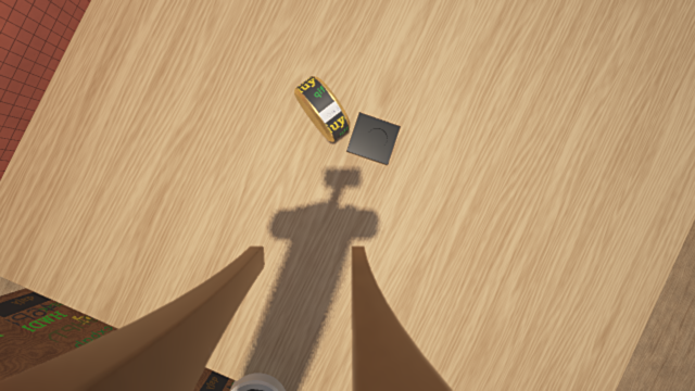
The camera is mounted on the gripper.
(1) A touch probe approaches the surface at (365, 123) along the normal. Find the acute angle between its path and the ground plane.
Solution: 90°.
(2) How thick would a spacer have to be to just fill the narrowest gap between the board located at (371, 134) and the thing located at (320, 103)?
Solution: 0.013 meters.
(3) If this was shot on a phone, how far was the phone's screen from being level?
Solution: 3°.
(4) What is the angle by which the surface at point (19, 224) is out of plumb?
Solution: 90°.
